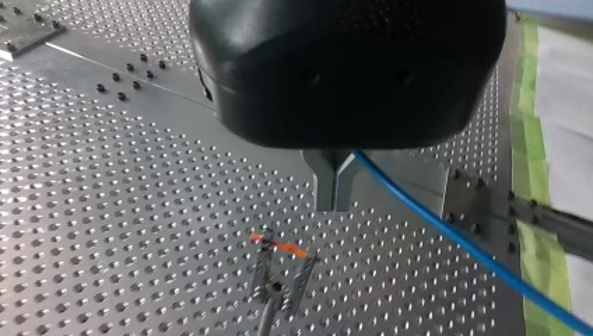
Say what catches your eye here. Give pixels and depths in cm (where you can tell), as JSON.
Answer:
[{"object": "perforated table", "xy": [105, 182], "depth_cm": 43.8}, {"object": "blue cable", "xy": [448, 234]}, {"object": "orange-tabbed fork clip", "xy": [281, 269], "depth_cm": 40.5}]

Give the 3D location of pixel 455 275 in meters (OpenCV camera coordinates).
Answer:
(0.158, 0.096, 0.439)

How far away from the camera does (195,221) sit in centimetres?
42.5

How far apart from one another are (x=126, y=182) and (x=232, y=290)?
17.0cm

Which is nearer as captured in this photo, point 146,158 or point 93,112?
point 146,158

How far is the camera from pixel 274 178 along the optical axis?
19.20 inches

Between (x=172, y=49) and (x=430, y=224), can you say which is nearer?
(x=430, y=224)

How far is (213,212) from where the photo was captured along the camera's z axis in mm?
438

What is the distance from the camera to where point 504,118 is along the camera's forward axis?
66.9 cm

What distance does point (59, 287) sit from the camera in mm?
353

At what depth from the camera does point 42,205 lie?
1.333ft

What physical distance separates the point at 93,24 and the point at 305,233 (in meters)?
0.474

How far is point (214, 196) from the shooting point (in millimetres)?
452

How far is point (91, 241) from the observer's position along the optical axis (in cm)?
39.0

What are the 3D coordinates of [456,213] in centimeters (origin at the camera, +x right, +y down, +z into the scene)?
(18.1, 3.7, 49.8)

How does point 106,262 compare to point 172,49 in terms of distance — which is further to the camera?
point 172,49

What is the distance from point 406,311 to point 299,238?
12.3cm

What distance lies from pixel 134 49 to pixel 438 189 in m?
0.465
